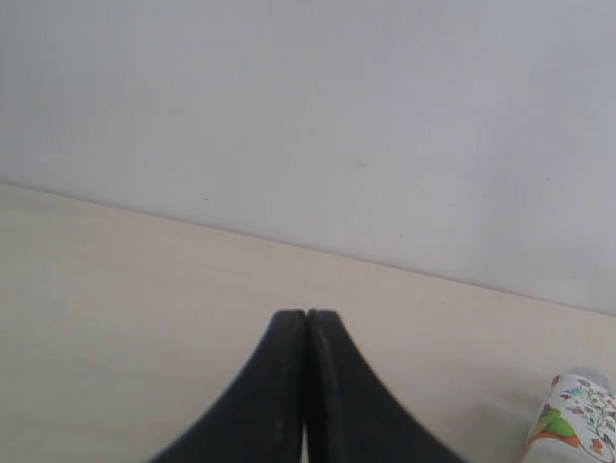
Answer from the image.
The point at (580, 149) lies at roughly 0.658 m from the camera.
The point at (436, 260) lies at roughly 0.724 m from the camera.
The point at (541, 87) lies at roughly 0.621 m from the camera.
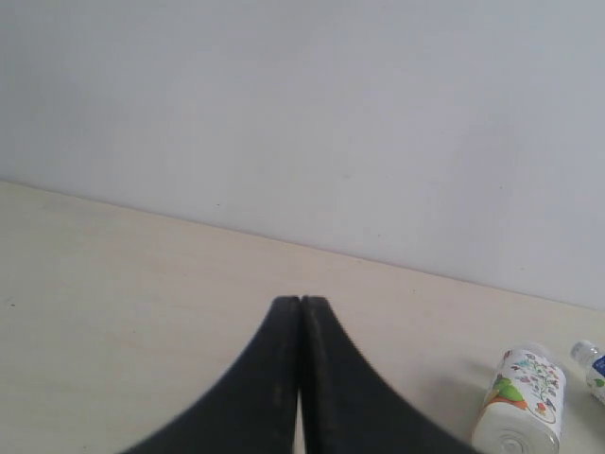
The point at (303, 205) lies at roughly 0.679 m from the camera.
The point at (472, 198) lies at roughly 0.683 m from the camera.
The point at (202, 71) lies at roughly 0.591 m from the camera.
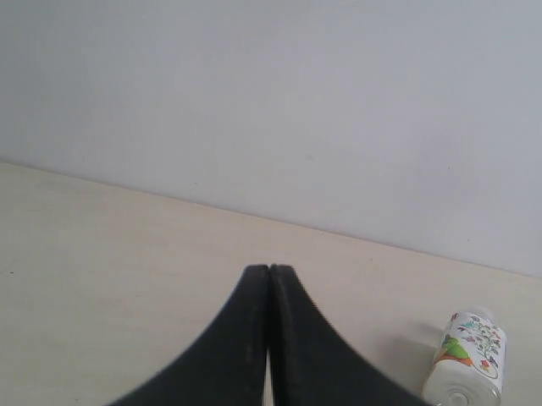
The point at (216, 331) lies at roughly 0.080 m from the camera.
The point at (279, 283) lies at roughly 0.102 m from the camera.
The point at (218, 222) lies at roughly 0.645 m from the camera.
